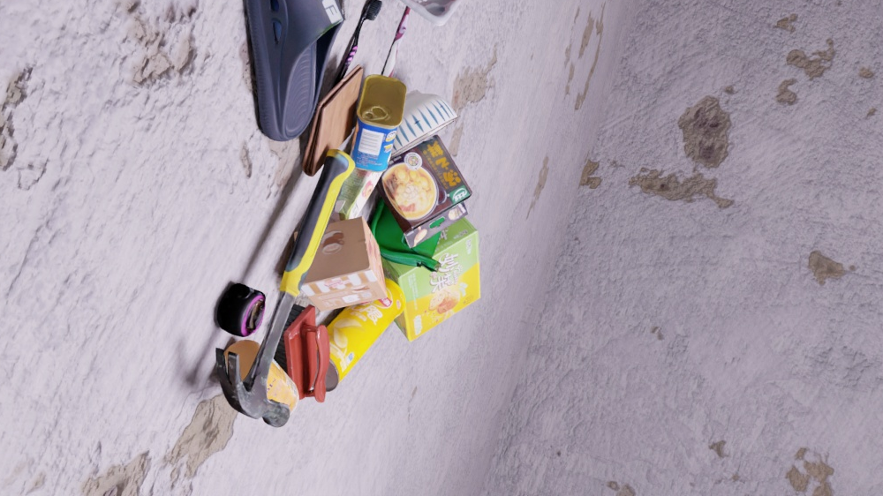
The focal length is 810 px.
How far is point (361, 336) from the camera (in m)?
1.170
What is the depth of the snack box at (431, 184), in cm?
117.9
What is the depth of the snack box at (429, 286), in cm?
136.8
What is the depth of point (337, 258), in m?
0.992
